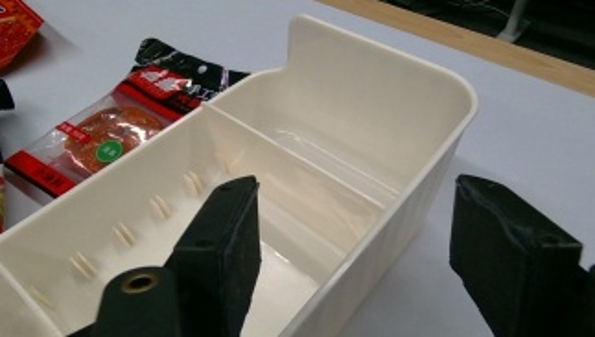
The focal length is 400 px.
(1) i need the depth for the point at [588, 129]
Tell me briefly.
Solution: It's 28.7cm away.
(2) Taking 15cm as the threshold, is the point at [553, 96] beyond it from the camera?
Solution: Yes.
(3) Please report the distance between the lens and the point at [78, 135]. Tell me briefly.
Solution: Depth: 27.4cm.
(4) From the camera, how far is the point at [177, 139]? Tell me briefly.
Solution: Estimated at 23.5cm.
